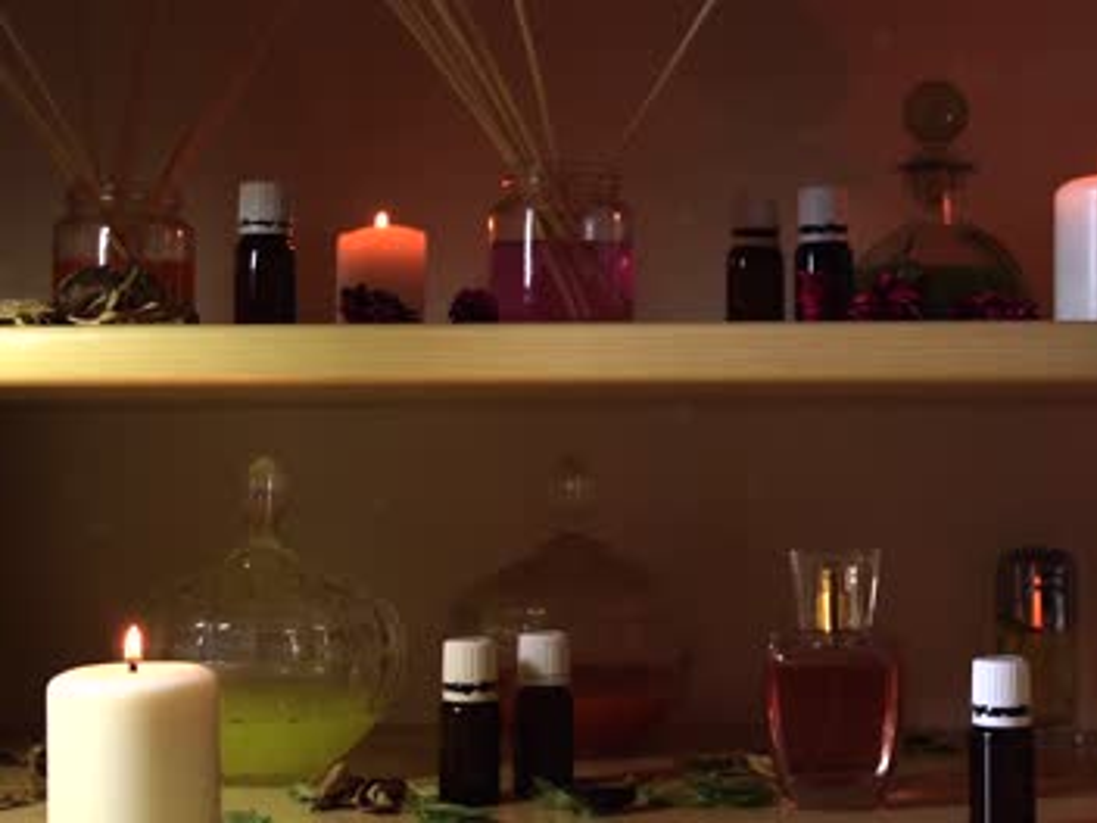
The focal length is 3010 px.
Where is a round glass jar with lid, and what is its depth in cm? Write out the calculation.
Pixel: (282, 649)
Edges: (250, 469), (328, 765)
Size in the image = √((328 - 250)² + (765 - 469)²) = 306 px
Real size ≈ 14.1 cm
Depth = focal length × real size / size in the image = 3010 × 14.1 / 306 = 138.7 cm
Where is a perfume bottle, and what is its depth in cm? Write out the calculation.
Pixel: (833, 687)
Edges: (833, 553), (833, 805)
Size in the image = 805 - 553 = 252 px
Real size ≈ 11.1 cm
Depth = focal length × real size / size in the image = 3010 × 11.1 / 252 = 132.6 cm
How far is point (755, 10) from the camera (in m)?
1.545
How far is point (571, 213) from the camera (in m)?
1.376
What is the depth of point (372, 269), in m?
1.443
